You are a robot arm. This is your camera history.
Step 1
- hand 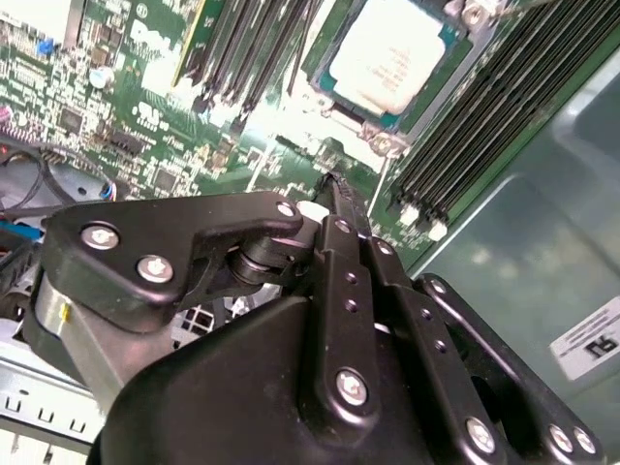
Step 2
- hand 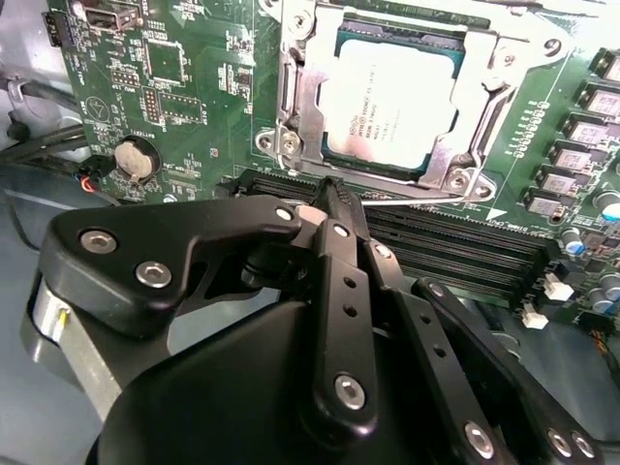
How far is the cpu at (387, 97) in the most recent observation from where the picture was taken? Depth: 13.8 cm.
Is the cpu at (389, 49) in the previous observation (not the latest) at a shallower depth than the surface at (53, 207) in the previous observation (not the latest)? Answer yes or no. Yes.
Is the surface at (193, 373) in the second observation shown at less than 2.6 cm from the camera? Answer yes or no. No.
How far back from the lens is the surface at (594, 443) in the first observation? Close to 8.6 cm.
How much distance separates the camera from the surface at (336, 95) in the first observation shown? Roughly 19.2 cm.
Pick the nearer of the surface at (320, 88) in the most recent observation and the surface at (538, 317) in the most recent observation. That's the surface at (320, 88) in the most recent observation.
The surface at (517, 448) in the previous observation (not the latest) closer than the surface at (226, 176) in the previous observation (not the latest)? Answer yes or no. Yes.
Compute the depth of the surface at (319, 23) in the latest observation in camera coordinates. I'd estimate 13.0 cm.
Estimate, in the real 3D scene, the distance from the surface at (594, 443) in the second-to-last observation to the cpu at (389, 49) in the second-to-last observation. That's roughly 16.3 cm.
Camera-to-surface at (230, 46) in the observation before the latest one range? I'd say 18.5 cm.
